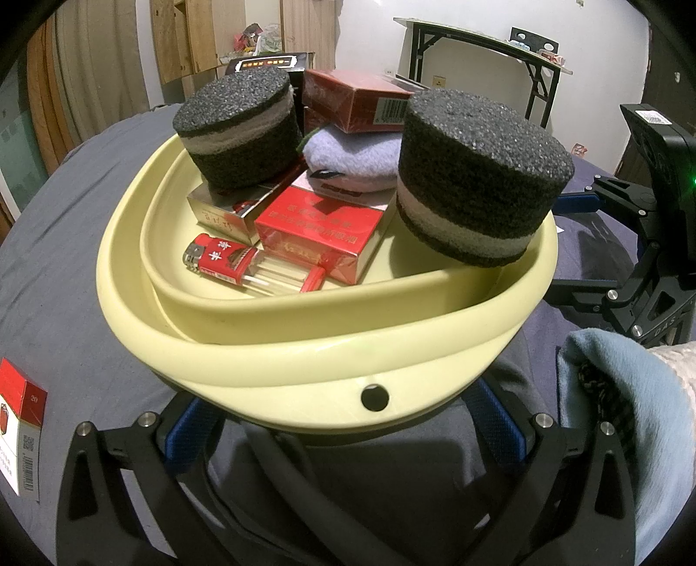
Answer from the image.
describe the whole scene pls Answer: A pale plastic basin holding sponges, small boxes, a lighter and a cloth sits over a grey fabric surface, with black gripper jaws at the bottom edge. Another black mechanical arm is on the right near a light blue fuzzy cloth. Behind it are a white wall, a table with black legs and some wooden panels.
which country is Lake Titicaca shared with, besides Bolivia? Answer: Peru
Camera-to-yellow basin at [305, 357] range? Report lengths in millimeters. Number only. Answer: 66
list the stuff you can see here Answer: A plastic basin, two round black-and-grey sponges, several small boxes, a lighter, folded cloths, a grey sheet, a table in the back and black gripper parts.
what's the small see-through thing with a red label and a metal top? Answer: A lighter
